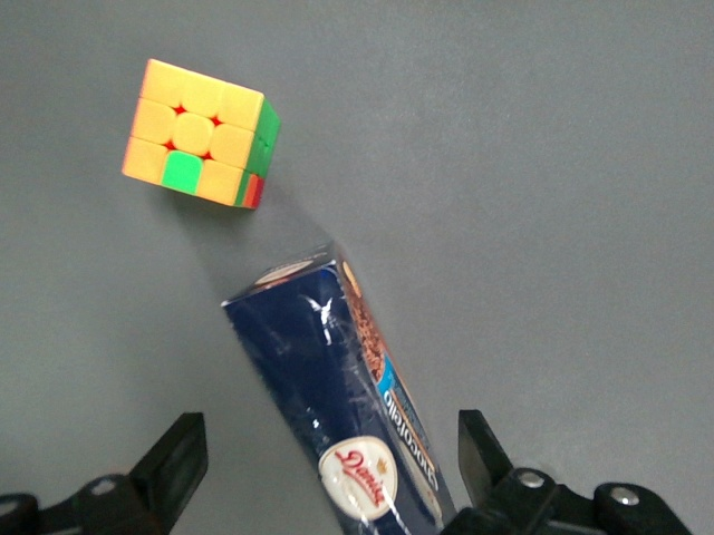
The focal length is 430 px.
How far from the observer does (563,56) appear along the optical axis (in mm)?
245

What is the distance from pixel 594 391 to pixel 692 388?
0.223 ft

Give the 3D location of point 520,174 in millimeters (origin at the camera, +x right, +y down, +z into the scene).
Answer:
(94, -58, 253)

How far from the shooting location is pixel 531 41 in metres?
0.243

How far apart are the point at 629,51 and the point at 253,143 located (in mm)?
224

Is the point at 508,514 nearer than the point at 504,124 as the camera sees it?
Yes

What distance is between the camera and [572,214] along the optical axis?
0.852 feet

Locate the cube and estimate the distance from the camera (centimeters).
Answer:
[200, 134], 16.0 centimeters

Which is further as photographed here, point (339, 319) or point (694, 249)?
point (694, 249)

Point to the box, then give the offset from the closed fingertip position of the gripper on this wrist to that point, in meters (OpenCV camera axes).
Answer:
(340, 401), offset (0.006, -0.010, -0.021)

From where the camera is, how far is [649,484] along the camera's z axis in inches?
11.31

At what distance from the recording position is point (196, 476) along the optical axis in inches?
5.54

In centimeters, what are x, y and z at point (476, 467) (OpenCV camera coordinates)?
(3.3, 5.5, 12.3)

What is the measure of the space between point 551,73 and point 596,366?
0.598 ft

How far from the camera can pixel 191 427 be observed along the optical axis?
0.137 meters

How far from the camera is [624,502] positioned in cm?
9.2

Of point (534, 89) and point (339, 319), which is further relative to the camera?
point (534, 89)

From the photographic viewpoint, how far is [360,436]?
0.144m

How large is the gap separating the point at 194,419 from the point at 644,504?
12.5cm
